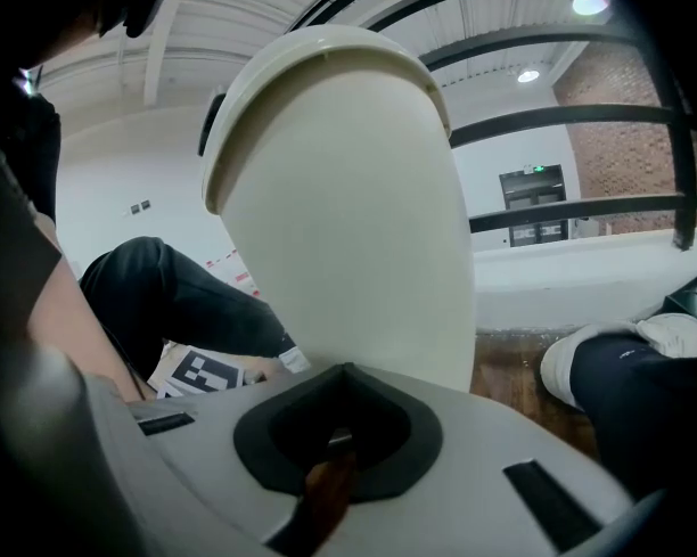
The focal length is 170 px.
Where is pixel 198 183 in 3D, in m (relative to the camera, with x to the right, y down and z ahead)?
(-1.883, -1.196, 1.585)

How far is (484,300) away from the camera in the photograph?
31.6 centimetres

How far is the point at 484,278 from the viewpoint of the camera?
1.141 feet

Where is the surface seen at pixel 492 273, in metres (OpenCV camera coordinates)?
(0.347, -0.011, 0.346)

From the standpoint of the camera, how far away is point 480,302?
1.059 feet

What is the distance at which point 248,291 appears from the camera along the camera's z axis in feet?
6.555

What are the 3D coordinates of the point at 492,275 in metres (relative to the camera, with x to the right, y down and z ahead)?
(0.343, -0.008, 0.342)

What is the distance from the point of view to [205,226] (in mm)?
1682

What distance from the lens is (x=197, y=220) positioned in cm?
161.2

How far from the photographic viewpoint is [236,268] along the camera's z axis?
1898 millimetres

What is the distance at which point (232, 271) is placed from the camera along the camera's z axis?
6.119ft

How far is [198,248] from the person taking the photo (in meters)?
1.628
